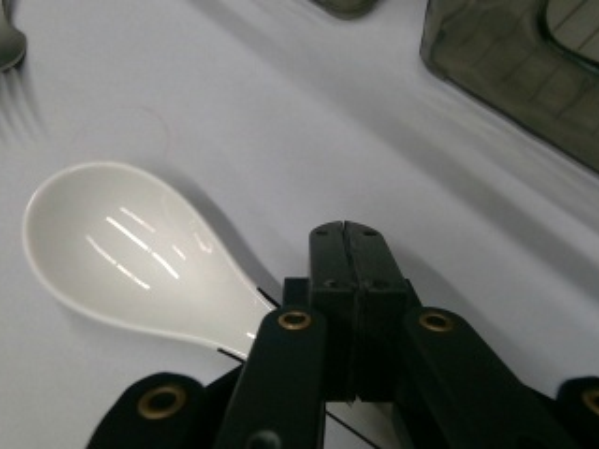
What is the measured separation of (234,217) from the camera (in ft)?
0.41

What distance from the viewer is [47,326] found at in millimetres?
123

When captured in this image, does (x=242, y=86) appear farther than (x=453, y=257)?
Yes

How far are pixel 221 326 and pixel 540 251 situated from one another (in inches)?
3.49

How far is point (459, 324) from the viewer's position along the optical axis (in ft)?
0.23

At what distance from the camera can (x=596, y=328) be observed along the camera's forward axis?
100 mm

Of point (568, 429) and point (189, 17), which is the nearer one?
point (568, 429)

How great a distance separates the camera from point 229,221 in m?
0.13

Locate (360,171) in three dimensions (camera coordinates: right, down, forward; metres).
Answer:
(0.019, -0.017, 0.126)

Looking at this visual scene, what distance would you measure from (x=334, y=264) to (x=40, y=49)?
0.17m

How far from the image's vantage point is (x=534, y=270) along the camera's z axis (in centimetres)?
10.7

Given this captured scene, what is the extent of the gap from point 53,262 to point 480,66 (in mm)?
135

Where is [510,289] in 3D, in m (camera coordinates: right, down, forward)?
(0.056, 0.017, 0.107)

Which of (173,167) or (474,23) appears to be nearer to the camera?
(474,23)

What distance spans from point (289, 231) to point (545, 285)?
0.07 metres

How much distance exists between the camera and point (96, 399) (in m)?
0.11

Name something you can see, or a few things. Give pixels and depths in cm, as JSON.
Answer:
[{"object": "white spoon", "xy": [130, 247], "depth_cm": 12.2}]

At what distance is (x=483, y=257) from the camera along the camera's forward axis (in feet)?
0.36
